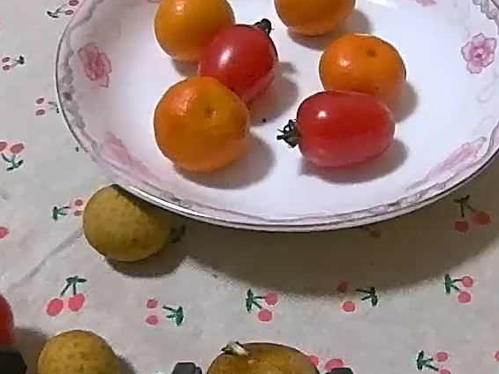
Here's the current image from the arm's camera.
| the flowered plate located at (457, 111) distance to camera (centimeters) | 25.0 |
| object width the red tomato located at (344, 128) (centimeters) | 3.3 |
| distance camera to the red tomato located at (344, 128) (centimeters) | 22.8 |
